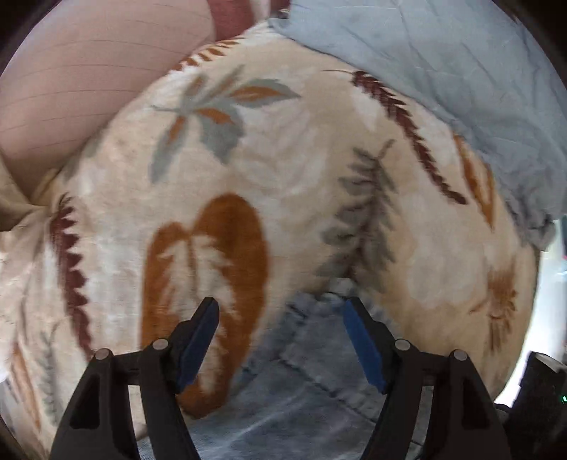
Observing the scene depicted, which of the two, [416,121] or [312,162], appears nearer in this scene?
[312,162]

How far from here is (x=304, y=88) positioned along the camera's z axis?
19.4cm

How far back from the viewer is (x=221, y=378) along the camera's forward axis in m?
0.13

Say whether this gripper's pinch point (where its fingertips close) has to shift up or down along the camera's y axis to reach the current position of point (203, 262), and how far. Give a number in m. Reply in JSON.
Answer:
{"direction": "up", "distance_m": 0.022}

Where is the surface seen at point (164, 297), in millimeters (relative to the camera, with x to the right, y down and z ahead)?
(-82, 38, 137)

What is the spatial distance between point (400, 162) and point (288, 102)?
126 mm

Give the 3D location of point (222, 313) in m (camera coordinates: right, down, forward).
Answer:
(-0.039, 0.047, 0.139)

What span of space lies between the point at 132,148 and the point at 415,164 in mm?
288

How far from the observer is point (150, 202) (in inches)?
6.07

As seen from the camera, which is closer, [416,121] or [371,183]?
[371,183]

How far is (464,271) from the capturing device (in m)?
0.14

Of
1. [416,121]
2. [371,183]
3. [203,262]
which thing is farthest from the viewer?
[416,121]

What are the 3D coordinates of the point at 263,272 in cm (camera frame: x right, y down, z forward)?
(-1.1, 2.0, 14.7)

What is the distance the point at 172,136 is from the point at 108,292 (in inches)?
5.97

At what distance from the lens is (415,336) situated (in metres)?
0.14

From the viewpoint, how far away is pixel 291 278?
0.15 m

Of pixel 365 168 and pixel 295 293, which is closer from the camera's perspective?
pixel 295 293

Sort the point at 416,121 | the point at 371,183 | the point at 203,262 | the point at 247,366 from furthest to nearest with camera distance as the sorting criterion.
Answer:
1. the point at 416,121
2. the point at 371,183
3. the point at 203,262
4. the point at 247,366

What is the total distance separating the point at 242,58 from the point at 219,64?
3.2cm

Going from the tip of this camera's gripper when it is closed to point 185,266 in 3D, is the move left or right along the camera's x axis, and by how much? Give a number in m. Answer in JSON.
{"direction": "left", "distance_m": 0.066}

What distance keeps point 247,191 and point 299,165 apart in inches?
1.84

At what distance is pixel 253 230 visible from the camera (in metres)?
0.15

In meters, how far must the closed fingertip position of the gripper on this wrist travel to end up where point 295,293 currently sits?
0.02

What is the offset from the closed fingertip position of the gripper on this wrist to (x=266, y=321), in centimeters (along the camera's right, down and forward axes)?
(-0.9, 1.8, 0.9)

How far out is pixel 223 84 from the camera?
0.19 meters

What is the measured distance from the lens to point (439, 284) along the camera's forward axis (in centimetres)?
14.4

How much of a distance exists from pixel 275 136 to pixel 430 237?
0.16m
